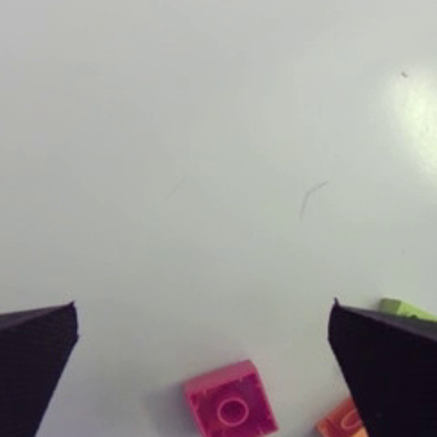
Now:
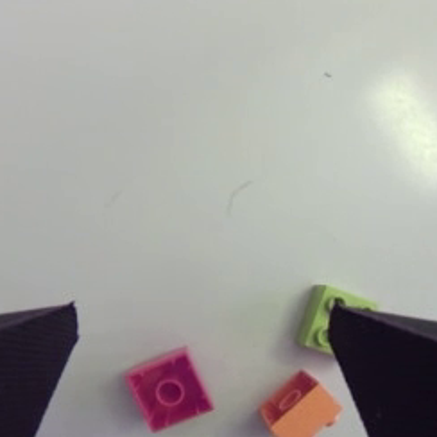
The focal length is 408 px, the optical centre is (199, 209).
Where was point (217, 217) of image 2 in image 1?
[289, 222]
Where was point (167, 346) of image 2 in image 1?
[227, 359]
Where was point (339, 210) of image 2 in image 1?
[410, 221]
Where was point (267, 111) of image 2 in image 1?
[343, 111]
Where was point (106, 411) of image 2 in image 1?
[155, 428]
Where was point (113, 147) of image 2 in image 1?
[177, 136]
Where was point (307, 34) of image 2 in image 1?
[380, 33]
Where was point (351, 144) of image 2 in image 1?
[423, 152]
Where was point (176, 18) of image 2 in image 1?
[246, 0]
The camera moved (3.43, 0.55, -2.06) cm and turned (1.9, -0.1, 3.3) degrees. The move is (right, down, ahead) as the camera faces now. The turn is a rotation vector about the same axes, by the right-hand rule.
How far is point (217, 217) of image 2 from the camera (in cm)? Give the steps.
Match in image 1: (289, 222)
Lens distortion: small
With the camera's turn undone = (289, 222) rotated by (-1.9, 0.1, -3.3) degrees = (291, 230)
Shift in x = 291 - 217 = 74 px
Pixels from centre = 291 - 199 = 92 px
Depth = (focal length · move right - pixels from centre · move ahead) / shift = (408 · 3.43 - 92 · (-2.06)) / 74 = (1399.44 - (-189.52)) / 74 = 1588.96 / 74 = 21.5 cm
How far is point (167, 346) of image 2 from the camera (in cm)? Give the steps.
Match in image 1: (227, 359)
Lens distortion: too large to triangulate
Depth by eye ≈ 19.9 cm
